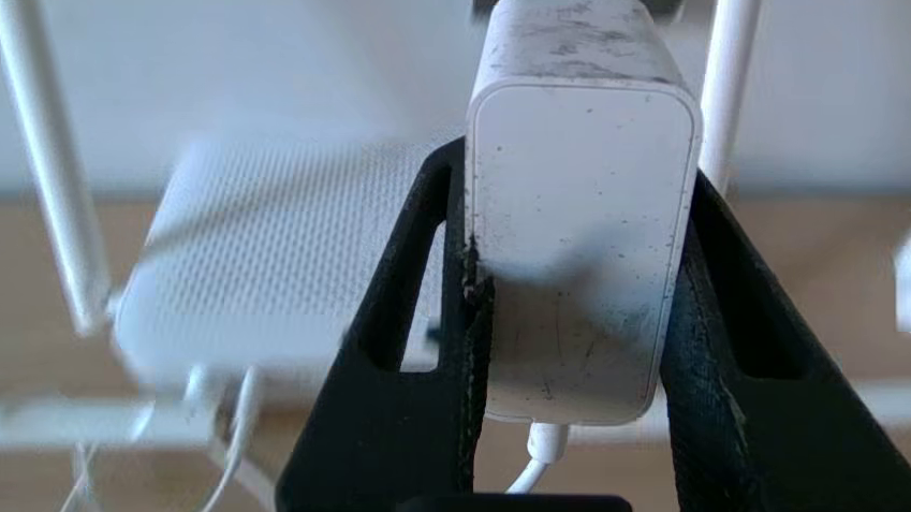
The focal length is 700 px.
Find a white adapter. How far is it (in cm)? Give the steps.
Location: (582, 122)
Endpoints: (467, 203), (687, 213)
Apparent size = sqrt((687 - 467)**2 + (213 - 203)**2) = 220 px
Actual size ~ 2.9 cm
Distance = focal length * actual size / apparent size = 700 * 2.9 / 220 = 9.2 cm
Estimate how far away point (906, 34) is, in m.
0.326
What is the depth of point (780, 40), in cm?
32.1
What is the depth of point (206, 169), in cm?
31.0
